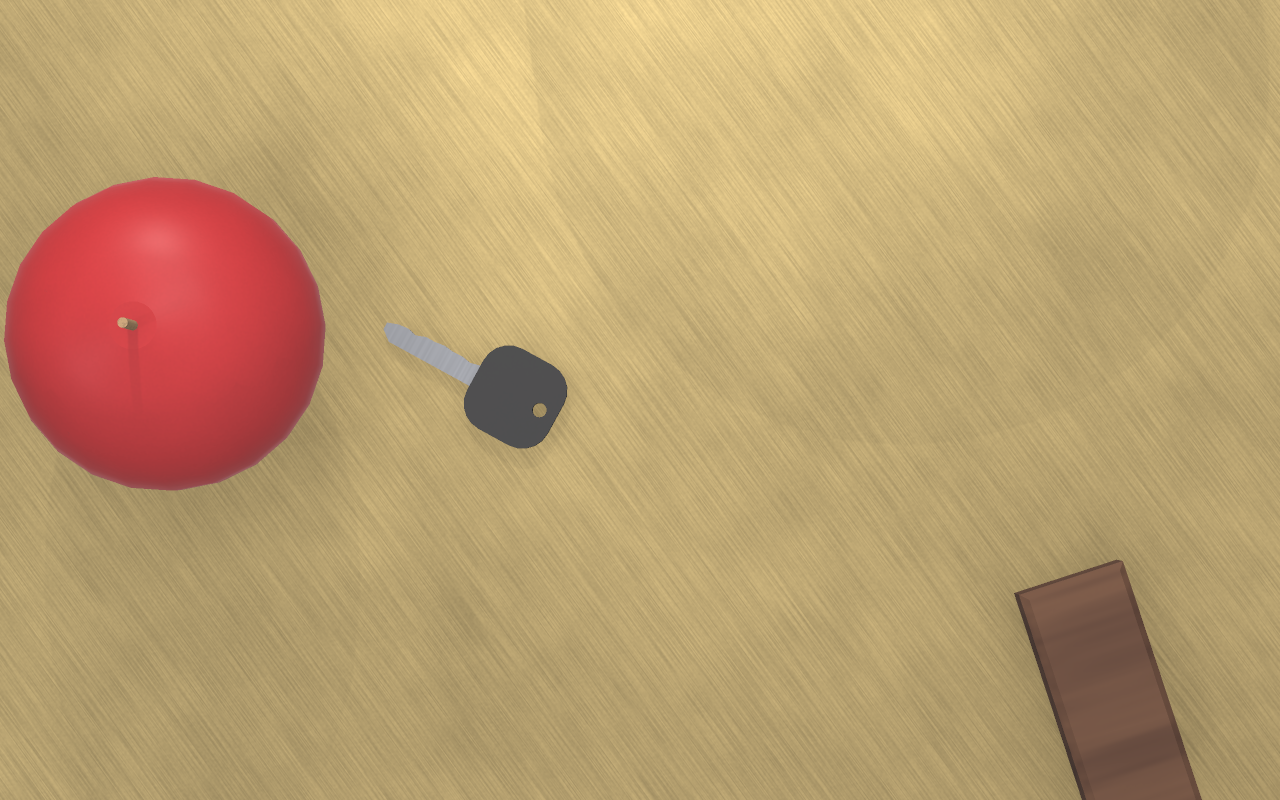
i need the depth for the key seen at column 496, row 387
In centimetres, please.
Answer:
59.2
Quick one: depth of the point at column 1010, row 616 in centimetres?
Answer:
59.3
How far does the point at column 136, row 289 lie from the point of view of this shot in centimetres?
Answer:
52.1
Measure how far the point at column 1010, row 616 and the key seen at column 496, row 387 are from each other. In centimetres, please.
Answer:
15.7
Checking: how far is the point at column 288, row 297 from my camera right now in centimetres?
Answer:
54.0
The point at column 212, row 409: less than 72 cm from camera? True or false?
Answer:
true
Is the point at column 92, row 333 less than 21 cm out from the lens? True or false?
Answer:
false
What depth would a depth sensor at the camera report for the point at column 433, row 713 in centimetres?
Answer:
59.3
